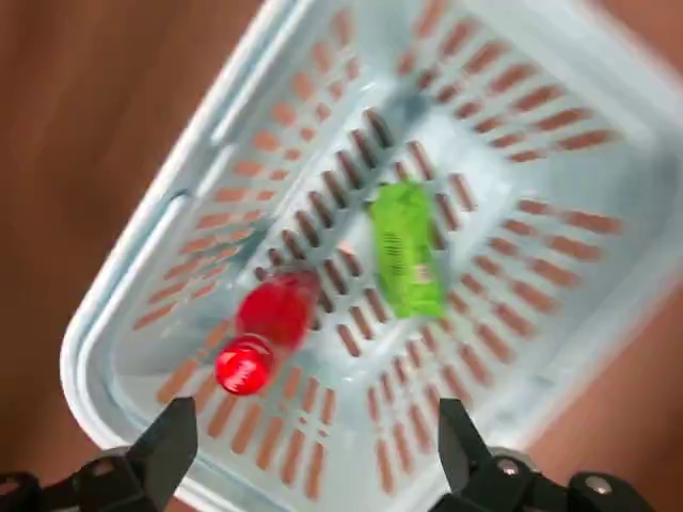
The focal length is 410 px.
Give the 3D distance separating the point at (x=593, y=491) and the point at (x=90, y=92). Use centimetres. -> 43.8 centimeters
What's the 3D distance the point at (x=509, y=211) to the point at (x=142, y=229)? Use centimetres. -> 28.5 centimeters
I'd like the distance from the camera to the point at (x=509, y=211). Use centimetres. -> 35.2 centimeters
